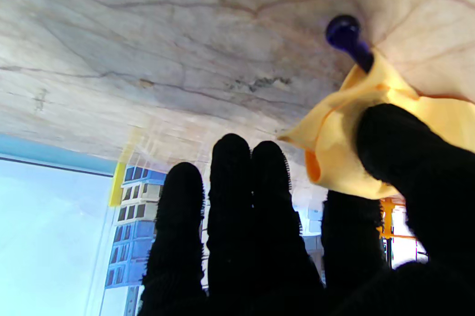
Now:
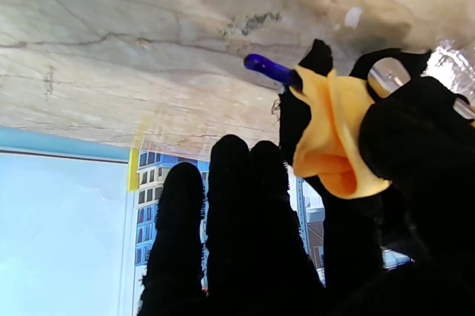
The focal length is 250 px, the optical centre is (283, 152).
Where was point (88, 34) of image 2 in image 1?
[87, 69]
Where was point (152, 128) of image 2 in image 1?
[142, 148]
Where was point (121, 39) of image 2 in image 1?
[122, 77]
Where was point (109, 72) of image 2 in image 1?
[106, 101]
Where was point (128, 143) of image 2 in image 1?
[116, 157]
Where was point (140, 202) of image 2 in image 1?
[119, 219]
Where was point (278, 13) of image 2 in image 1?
[288, 79]
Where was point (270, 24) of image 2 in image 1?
[279, 86]
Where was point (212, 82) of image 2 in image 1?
[211, 122]
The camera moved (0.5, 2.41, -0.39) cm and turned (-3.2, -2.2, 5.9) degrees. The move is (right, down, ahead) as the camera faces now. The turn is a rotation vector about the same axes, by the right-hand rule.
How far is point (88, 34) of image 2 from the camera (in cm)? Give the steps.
Same point in image 1: (87, 69)
Lens distortion: small
With the camera's turn undone = (87, 69) rotated by (3.2, 2.2, -5.9) degrees = (91, 76)
Parallax in y = 76 − 34 = 42 px
Pixels from centre = 76 − 152 = -76 px
Depth = (focal length × move down − pixels from centre × move ahead) ÷ parallax = (250 × 2.41 − (-76) × (-0.39)) ÷ 42 = (602.5 − 29.64) ÷ 42 = 572.86 ÷ 42 = 13.6 cm
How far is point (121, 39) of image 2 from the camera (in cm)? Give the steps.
Same point in image 1: (122, 77)
Lens distortion: small
With the camera's turn undone = (122, 77) rotated by (3.2, 2.2, -5.9) degrees = (125, 80)
Parallax in y = 80 − 39 = 41 px
Pixels from centre = 80 − 152 = -72 px
Depth = (focal length × move down − pixels from centre × move ahead) ÷ parallax = (250 × 2.41 − (-72) × (-0.39)) ÷ 41 = (602.5 − 28.08) ÷ 41 = 574.42 ÷ 41 = 14.0 cm
